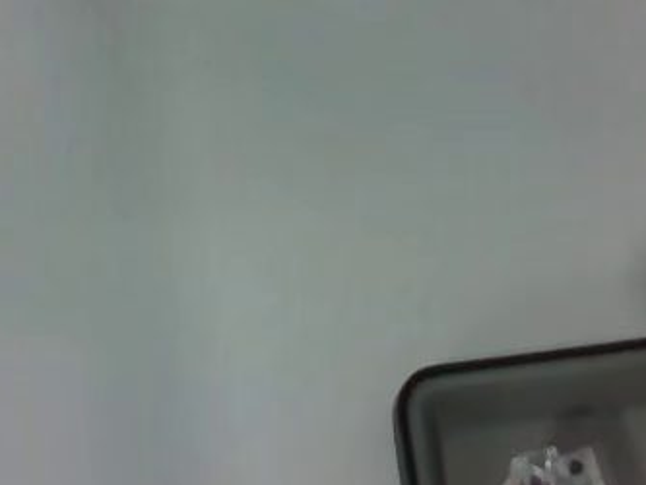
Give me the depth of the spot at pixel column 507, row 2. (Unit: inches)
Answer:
Somewhere near 10.1 inches.
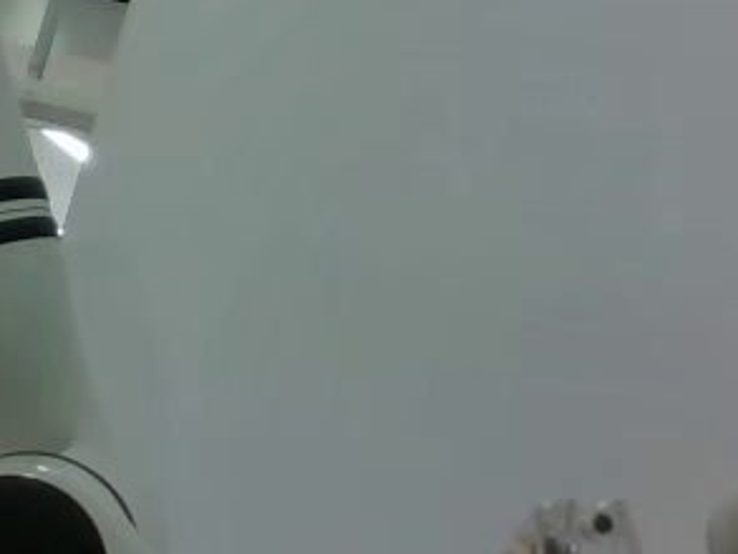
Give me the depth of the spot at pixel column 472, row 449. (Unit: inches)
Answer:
Somewhere near 28.9 inches.
